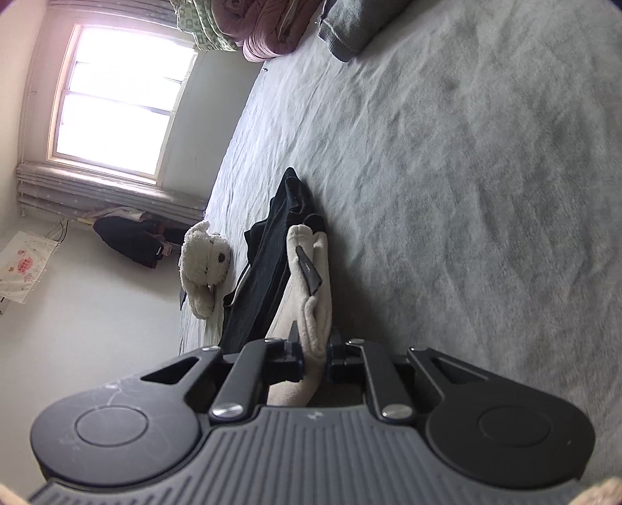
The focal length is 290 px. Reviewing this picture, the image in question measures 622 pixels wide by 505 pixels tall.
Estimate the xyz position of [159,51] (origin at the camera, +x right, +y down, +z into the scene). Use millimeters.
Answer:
(-1349, -1821, 1788)

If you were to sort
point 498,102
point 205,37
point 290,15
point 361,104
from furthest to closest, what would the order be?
point 205,37 → point 290,15 → point 361,104 → point 498,102

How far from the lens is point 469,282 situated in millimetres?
125

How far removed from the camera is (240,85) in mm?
2067

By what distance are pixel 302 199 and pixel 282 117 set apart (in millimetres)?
325

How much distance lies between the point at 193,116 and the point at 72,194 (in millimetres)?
1454

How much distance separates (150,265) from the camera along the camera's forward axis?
8.033 ft

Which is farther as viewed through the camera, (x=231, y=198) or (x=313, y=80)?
(x=231, y=198)

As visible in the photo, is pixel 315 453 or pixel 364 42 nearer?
pixel 315 453

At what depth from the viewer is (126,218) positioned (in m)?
2.27

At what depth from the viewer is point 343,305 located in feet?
0.71

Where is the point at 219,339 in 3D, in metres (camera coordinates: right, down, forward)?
(-0.201, 0.175, 0.581)

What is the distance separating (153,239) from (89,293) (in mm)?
797

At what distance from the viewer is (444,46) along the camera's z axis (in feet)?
0.53

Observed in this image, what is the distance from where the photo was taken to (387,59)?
0.766 feet

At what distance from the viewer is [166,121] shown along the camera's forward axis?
221.8 cm

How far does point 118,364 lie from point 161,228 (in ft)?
4.36

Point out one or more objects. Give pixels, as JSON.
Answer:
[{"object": "black garment", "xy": [268, 264]}]
